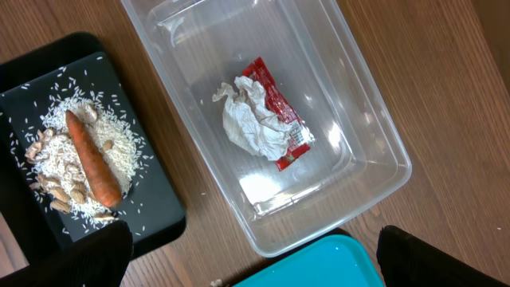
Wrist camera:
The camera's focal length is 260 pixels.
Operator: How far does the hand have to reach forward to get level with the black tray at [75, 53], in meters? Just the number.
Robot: 0.267
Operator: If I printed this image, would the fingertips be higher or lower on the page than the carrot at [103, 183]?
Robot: lower
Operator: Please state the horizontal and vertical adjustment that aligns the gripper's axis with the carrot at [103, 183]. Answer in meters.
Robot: left: 0.186, then down: 0.110
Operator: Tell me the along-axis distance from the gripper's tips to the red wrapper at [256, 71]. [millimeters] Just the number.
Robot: 240
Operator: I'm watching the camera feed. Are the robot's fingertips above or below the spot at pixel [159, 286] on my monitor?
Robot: above
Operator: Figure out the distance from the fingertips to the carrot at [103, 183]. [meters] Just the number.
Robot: 0.287
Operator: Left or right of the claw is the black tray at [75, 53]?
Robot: left
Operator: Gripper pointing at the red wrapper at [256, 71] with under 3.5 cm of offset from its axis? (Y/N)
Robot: Y
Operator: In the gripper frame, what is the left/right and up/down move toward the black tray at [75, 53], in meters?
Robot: left: 0.226, then up: 0.034
